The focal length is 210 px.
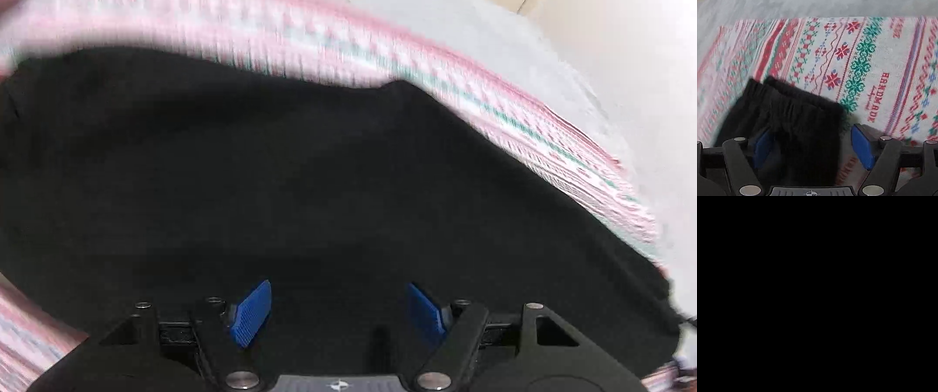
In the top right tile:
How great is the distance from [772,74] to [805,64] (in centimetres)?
4.8

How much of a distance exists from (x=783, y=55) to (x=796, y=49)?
0.071ft

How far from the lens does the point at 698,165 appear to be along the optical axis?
0.07 metres

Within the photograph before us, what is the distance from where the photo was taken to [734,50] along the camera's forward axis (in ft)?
1.08

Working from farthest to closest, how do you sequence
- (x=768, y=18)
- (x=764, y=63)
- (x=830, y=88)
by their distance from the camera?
(x=768, y=18), (x=764, y=63), (x=830, y=88)

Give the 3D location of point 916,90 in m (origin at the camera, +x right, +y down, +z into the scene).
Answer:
(0.066, -0.004, 0.132)

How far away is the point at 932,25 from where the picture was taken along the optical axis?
0.450ft

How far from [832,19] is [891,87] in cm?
10.4

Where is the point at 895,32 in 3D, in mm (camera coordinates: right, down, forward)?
(63, -51, 157)

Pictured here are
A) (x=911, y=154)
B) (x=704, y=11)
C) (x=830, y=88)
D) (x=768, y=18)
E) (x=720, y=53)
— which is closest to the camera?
(x=911, y=154)

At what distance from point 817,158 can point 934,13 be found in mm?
138

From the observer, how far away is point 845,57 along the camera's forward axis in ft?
0.60

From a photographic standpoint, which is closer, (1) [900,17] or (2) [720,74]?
(1) [900,17]

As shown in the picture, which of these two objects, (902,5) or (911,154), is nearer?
(911,154)

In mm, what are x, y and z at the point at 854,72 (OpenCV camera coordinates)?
(30, -20, 170)

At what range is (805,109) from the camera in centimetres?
15.0

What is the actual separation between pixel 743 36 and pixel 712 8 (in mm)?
391

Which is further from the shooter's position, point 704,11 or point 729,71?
point 704,11

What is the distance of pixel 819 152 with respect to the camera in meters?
0.14

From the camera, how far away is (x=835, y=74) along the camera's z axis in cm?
18.2

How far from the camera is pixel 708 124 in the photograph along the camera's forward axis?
29.5 centimetres

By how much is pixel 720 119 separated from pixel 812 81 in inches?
6.30

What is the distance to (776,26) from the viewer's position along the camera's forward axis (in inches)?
10.70
